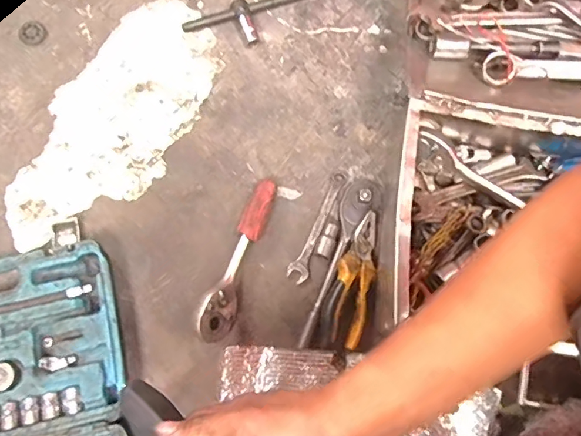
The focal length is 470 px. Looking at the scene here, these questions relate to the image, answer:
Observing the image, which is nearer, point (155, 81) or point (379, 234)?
point (379, 234)

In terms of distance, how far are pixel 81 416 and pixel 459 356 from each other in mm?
392

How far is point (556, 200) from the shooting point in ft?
0.893

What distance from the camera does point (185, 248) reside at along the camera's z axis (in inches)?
22.18

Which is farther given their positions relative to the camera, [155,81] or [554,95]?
[155,81]

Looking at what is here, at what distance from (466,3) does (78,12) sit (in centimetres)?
51.5

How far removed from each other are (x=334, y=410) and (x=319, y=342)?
0.214 meters

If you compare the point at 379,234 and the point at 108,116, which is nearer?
the point at 379,234

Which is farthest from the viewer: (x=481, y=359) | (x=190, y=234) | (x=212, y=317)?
(x=190, y=234)

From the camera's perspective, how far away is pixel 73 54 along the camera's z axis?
628mm

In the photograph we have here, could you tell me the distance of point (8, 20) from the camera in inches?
25.10

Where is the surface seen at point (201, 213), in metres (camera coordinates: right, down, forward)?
(-0.109, -0.005, 0.573)

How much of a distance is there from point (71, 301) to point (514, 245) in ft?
1.466

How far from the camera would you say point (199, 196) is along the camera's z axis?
0.578 m

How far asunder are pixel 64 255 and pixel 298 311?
27.1cm

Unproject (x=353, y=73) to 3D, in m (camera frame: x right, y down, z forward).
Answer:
(0.084, -0.193, 0.628)

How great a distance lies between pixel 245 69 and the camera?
2.059ft

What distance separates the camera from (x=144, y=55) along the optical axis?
2.059ft

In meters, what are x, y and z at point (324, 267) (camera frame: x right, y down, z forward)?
(0.040, 0.058, 0.552)

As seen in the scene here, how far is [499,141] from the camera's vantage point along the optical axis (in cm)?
56.4

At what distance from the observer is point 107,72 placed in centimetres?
62.4

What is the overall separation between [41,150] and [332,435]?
0.503m

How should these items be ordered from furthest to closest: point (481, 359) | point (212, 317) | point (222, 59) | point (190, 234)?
point (222, 59) → point (190, 234) → point (212, 317) → point (481, 359)
